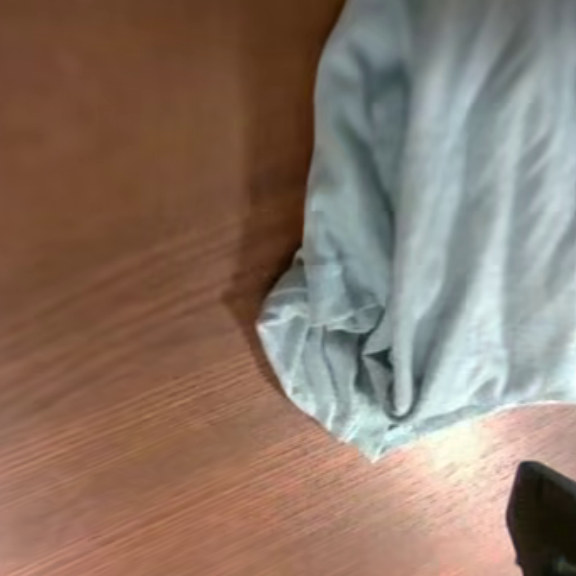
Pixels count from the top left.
[INFO] left or right from the jaws to the cloth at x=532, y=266: Right.
[INFO] fingertip plane to the cloth: 4.6 in.
